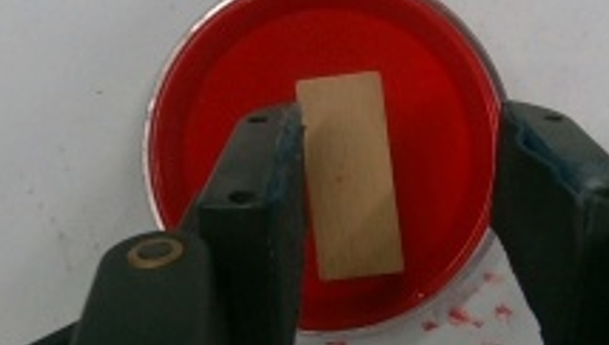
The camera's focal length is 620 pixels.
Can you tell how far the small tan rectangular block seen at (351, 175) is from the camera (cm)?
10.5 centimeters
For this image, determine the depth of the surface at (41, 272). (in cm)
15.7 centimeters
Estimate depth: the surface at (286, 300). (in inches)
3.3 inches
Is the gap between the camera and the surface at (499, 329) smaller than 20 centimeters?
Yep
